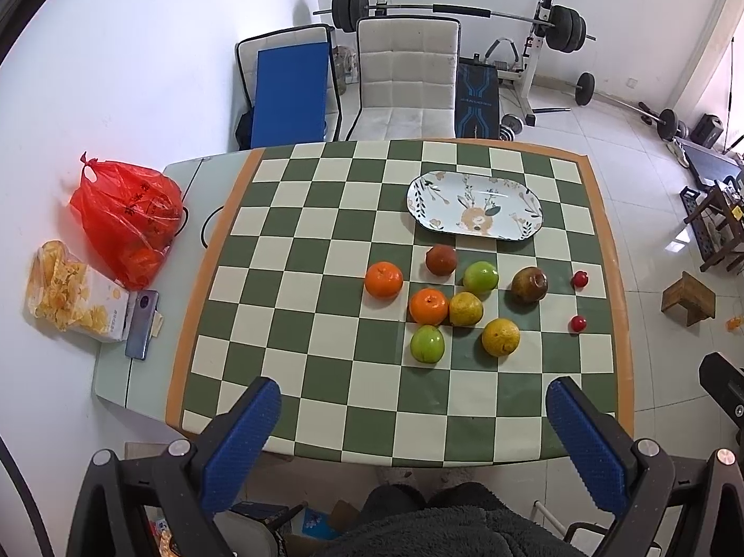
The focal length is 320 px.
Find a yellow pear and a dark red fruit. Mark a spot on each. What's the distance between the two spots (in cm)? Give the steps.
Yellow pear: at (466, 309), depth ~ 51.0 cm
Dark red fruit: at (442, 260), depth ~ 54.8 cm
Gap across the image ~ 8.8 cm
Depth gap = 54.8 - 51.0 = 3.8 cm
Distance = sqrt(gap across the image**2 + depth gap**2) = sqrt(8.8**2 + 3.8**2) = 9.6 cm
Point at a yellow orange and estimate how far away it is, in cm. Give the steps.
Location: (501, 336)
Edge pixels: (486, 352), (514, 323)
Size in pixels = sqrt((514 - 486)**2 + (352 - 323)**2) = 40 px
Physical size ~ 6.4 cm
Distance from the camera = focal length * physical size / size in pixels = 320 * 6.4 / 40 = 51.2 cm
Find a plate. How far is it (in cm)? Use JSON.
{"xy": [476, 206], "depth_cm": 64.9}
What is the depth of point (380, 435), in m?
0.474
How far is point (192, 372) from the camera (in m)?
0.503
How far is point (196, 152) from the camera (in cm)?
89.4
